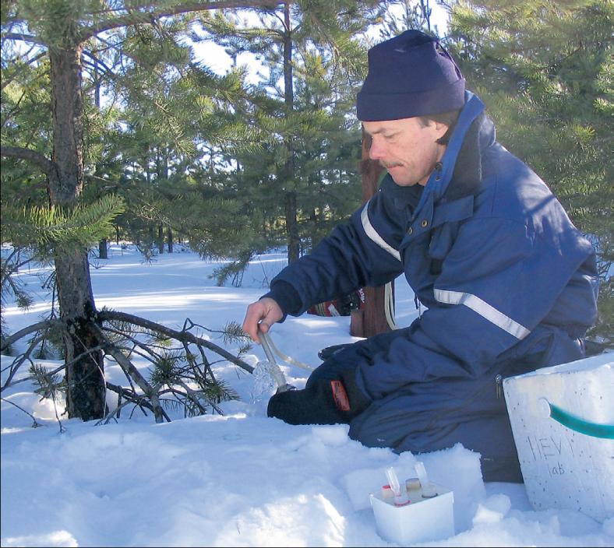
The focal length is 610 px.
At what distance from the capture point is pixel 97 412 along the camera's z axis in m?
2.91

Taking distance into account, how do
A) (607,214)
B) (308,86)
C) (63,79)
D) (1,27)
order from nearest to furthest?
(1,27) → (63,79) → (607,214) → (308,86)

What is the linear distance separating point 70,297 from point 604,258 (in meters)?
4.10

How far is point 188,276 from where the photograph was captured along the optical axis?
12.3 metres

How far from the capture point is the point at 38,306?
6.24 meters

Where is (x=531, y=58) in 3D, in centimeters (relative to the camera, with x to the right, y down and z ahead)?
(188, -180, 512)

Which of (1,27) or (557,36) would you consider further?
(557,36)

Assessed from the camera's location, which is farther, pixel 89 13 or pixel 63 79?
pixel 63 79

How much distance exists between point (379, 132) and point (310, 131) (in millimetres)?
3663

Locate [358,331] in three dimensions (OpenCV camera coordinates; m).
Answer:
(0.46, 0.52, 5.54)

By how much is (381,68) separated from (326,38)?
0.75m

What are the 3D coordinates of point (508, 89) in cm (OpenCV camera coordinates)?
(215, -196, 653)

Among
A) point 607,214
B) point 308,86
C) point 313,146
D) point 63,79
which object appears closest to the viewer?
point 63,79

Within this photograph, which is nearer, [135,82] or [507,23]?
[135,82]

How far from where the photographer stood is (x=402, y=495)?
4.86ft

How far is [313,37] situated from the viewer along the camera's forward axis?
2.94 meters

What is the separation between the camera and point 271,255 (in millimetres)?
20609

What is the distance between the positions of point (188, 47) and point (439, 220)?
57.7 inches

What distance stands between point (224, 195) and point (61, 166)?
8.51 metres

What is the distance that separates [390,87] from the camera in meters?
2.11

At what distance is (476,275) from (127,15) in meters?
1.57

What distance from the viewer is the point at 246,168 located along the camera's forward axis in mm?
11164

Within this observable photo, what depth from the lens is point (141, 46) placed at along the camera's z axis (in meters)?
2.84
